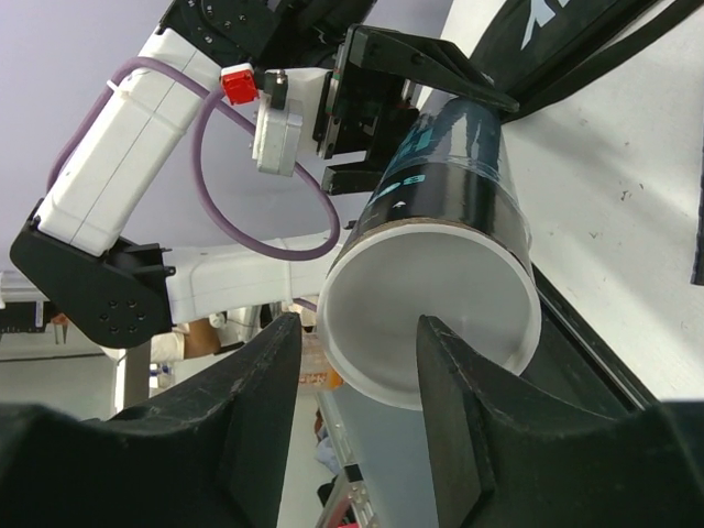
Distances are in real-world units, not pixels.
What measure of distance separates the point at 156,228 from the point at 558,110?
22.23 inches

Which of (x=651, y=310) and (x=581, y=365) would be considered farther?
(x=581, y=365)

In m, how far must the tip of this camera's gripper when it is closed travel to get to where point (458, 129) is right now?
0.150

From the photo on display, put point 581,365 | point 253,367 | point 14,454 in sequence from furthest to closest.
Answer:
point 581,365 > point 253,367 > point 14,454

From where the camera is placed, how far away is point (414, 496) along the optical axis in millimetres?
677

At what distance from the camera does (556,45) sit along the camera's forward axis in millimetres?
431

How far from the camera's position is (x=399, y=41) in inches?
12.53

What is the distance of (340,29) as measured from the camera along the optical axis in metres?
0.383

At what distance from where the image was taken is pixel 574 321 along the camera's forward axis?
43.2cm

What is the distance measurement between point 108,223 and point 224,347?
141.4 cm

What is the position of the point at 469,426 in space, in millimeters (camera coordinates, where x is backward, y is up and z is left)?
(-75, -26, -19)

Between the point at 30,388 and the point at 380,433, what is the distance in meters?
2.792

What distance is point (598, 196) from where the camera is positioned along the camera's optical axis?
1.341 ft

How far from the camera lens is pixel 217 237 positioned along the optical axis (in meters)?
0.753

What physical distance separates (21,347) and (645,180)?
3343 millimetres

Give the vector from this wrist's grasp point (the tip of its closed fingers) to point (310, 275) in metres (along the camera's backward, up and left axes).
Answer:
(-0.324, 0.007, 0.042)

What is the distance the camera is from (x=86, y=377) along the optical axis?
286.3cm

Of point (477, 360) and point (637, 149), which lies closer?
point (477, 360)

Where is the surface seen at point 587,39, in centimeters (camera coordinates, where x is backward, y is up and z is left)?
(-40.4, 19.6, -20.5)

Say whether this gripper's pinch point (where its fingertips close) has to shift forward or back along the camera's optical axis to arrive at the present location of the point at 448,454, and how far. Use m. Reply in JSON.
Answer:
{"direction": "back", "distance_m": 0.056}

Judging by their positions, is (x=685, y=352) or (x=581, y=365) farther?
(x=581, y=365)

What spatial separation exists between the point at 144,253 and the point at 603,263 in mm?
407

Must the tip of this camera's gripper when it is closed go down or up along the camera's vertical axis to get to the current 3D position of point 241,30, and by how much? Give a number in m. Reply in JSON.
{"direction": "up", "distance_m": 0.189}

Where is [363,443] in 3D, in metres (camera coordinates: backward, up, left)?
(-0.828, -0.312, -0.021)

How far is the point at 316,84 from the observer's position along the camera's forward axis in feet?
1.055

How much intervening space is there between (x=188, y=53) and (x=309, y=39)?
96 millimetres

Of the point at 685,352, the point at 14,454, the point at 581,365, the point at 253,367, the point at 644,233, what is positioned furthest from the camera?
the point at 581,365
